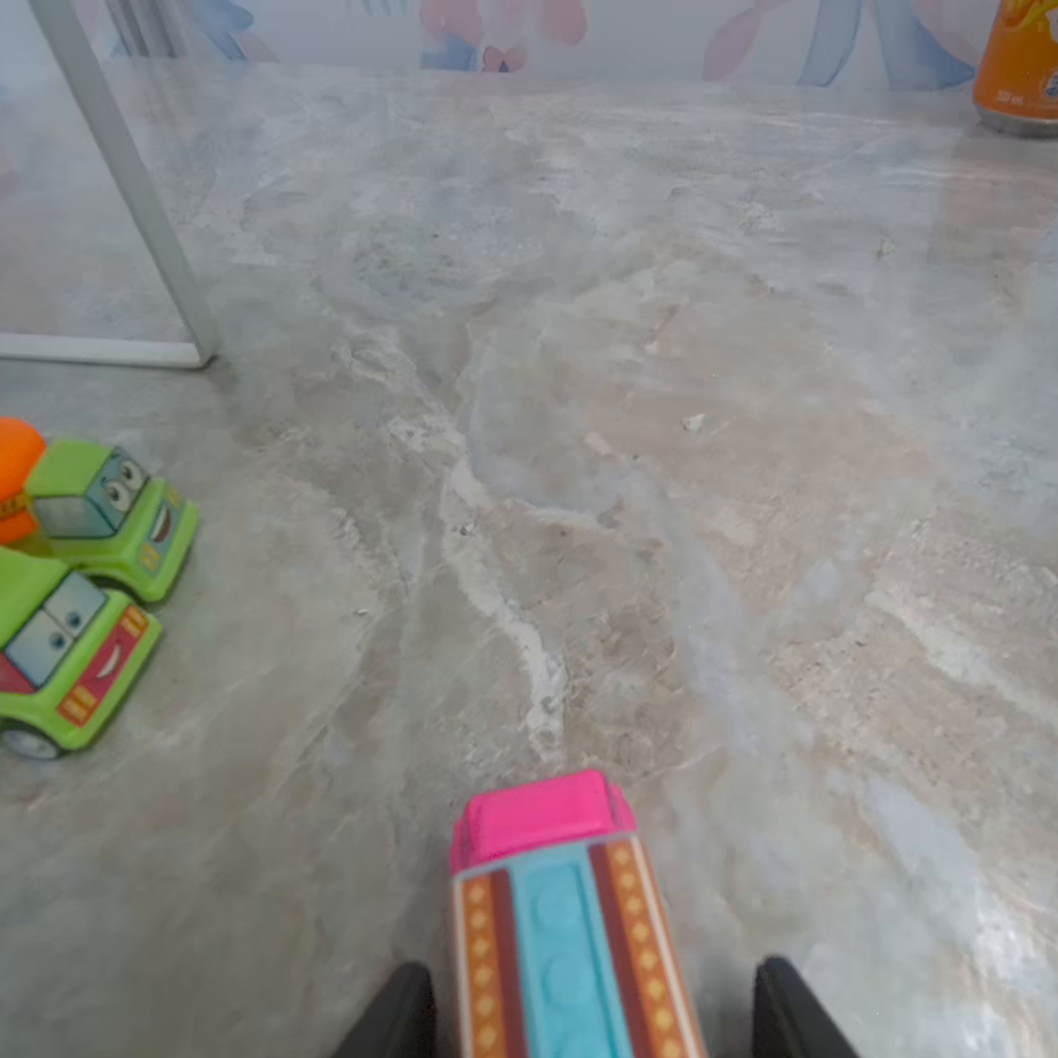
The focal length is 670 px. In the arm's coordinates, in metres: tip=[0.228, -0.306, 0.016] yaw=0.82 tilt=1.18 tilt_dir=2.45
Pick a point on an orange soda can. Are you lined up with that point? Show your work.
Orange soda can: pixel (1056, 47)
Going straight down, the gripper lands at: (587, 996)
Error right in the picture: about 0.203 m
Error up in the picture: about 0.326 m
Picture right, in the arm's axes = (cos(yaw), sin(yaw)) = (cos(0.82), sin(0.82)) = (0.682, 0.731)
Picture up, in the arm's axes = (-sin(yaw), cos(yaw)) = (-0.731, 0.682)
Move = error right * picture right + error up * picture up = 0.203 * (0.682, 0.731) + 0.326 * (-0.731, 0.682) = (-0.100, 0.371) m
Goal = tip + move = (0.228, -0.306) + (-0.100, 0.371) = (0.128, 0.065) m
Distance to move = sqrt((-0.100)^2 + 0.371^2) = 0.384 m
Lined up (within 0.02 m)? 0.384 >= 0.02, so no
